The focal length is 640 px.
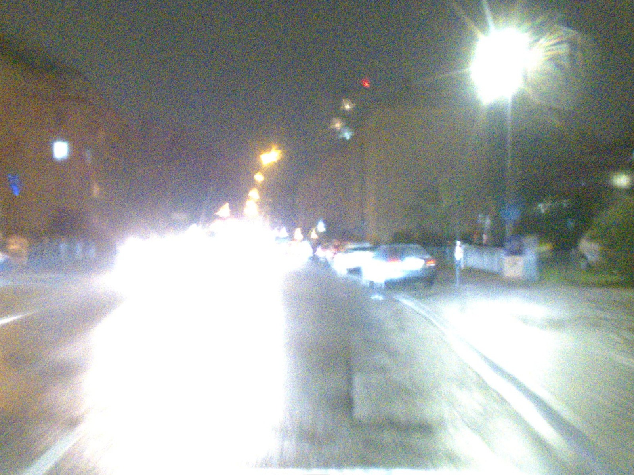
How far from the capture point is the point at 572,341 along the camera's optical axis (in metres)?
9.84

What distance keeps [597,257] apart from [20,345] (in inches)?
668

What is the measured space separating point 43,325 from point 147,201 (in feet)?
129

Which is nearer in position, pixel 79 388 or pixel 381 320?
pixel 79 388

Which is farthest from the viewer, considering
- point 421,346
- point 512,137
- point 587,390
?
point 512,137

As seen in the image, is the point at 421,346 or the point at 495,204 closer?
the point at 421,346

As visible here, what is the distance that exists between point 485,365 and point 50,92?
60.3 metres

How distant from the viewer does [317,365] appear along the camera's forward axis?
312 inches

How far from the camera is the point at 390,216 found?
224 ft

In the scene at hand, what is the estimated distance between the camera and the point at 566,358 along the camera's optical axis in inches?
325

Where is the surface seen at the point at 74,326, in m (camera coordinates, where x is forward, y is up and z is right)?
(11.72, -1.56, -4.44)

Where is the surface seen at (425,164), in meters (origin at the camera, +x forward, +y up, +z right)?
(68.67, 7.49, 11.61)

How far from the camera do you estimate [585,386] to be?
670cm

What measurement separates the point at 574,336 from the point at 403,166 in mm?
58992

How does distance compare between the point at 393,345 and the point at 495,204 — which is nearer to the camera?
the point at 393,345

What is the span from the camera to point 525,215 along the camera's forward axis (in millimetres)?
25100

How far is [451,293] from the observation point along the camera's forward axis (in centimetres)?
2077

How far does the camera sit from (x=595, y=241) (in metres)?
21.6

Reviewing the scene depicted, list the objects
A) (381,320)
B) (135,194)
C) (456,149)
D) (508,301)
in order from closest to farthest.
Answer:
(381,320) → (508,301) → (135,194) → (456,149)

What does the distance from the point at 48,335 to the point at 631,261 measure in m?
17.8

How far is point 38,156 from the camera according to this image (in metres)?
59.1

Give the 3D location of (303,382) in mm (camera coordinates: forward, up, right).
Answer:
(7045, -1520, -146)

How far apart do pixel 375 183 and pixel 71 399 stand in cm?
6294
